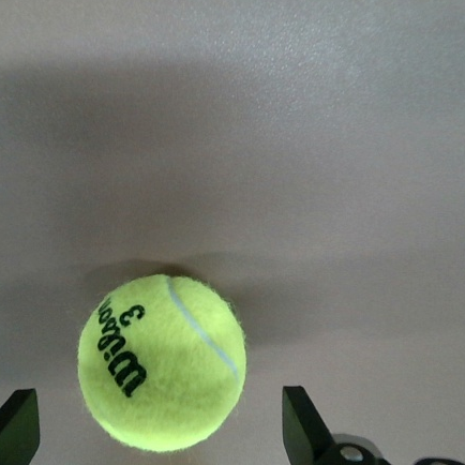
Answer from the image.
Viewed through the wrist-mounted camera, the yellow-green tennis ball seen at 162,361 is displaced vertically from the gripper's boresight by 22 millimetres up.
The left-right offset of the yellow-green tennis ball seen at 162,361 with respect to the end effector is 2 millimetres to the right.
